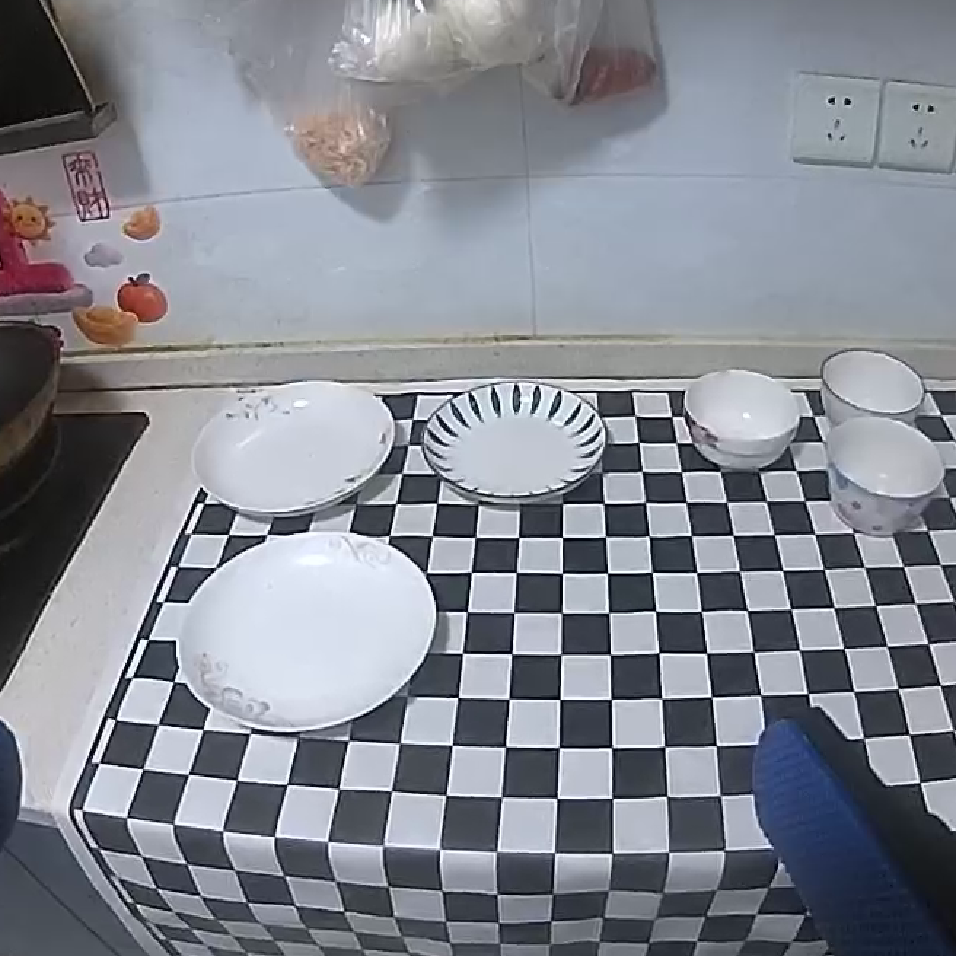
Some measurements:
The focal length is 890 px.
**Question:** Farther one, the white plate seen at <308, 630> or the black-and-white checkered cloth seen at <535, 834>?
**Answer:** The white plate

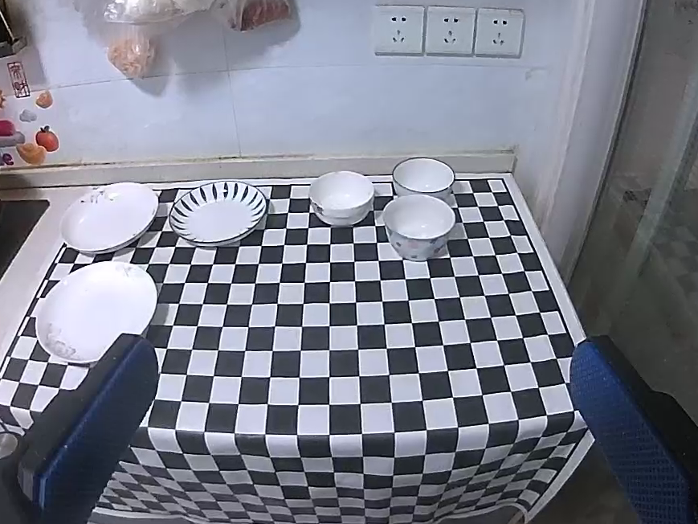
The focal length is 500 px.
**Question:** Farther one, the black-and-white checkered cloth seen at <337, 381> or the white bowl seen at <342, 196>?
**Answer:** The white bowl

